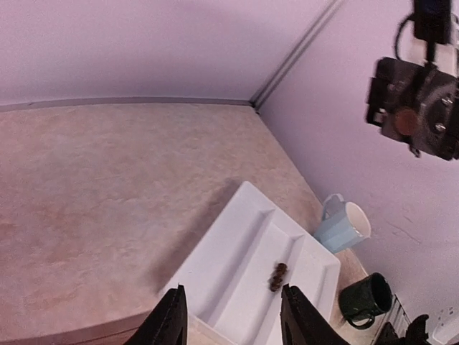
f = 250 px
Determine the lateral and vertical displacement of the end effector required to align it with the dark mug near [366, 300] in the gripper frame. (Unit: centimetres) 26 centimetres right / 30 centimetres down.
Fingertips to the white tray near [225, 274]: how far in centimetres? 29 centimetres.
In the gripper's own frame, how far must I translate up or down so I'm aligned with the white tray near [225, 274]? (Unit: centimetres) 21 centimetres down.
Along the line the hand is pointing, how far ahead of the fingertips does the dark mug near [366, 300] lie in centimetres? 18 centimetres.
